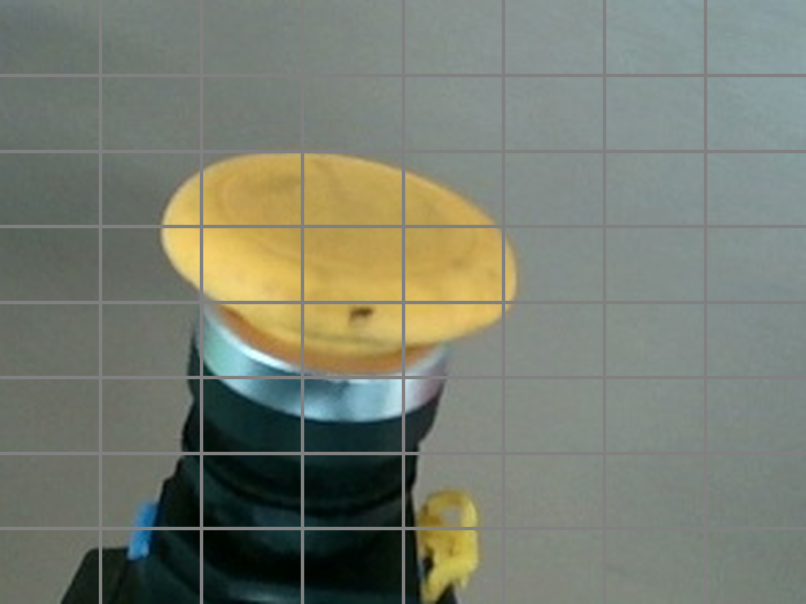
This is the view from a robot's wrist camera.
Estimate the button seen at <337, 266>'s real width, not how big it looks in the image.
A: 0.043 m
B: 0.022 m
A: 0.043 m
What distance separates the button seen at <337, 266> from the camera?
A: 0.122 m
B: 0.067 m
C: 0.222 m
A: 0.122 m
